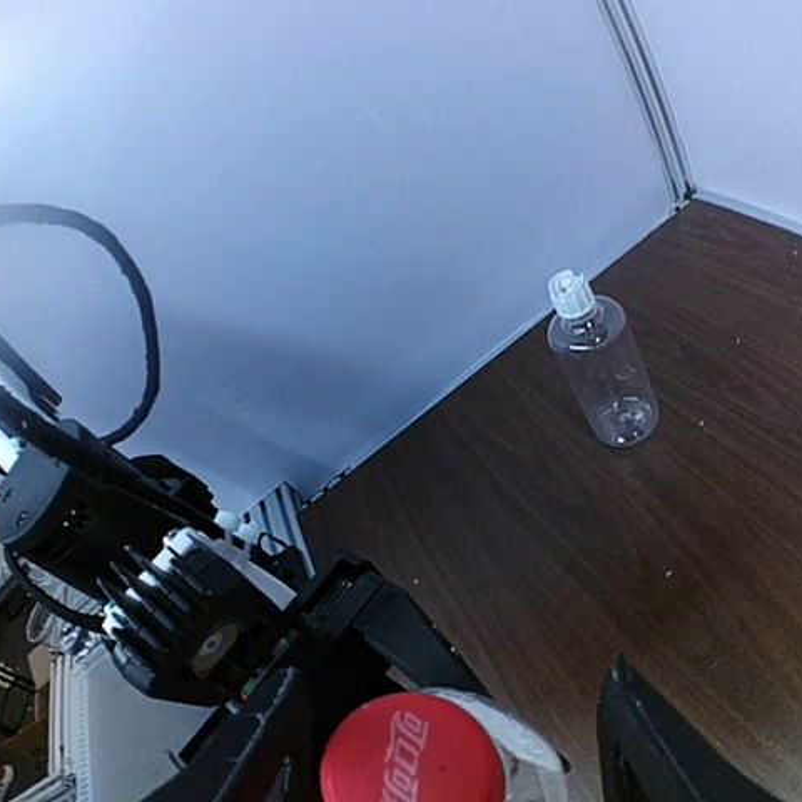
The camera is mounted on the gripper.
<question>Which way would you flick the red cap at (408, 747), right or left from the camera's view, to widen its gap to the taller plain bottle at (590, 338)?</question>
<answer>Left</answer>
<question>If the taller plain bottle at (590, 338) tows the red cap at (408, 747) behind it, which way is the pair heading in the image, left or right?</question>
<answer>Right</answer>
<question>Which of the taller plain bottle at (590, 338) or the white cap at (572, 296) would throw a shadow covering more area if both stood equally far from a single light?</question>
<answer>The taller plain bottle</answer>
<question>After setting the jaws for the white cap at (572, 296) and then reaching for the taller plain bottle at (590, 338), is the jaw gap too wide or too narrow?</question>
<answer>Too narrow</answer>
<question>First claim: the red cap at (408, 747) is closer to the camera than the taller plain bottle at (590, 338). Second claim: the taller plain bottle at (590, 338) is closer to the camera than the red cap at (408, 747). Which should be rejected, the first claim or the second claim?</question>
<answer>The second claim</answer>
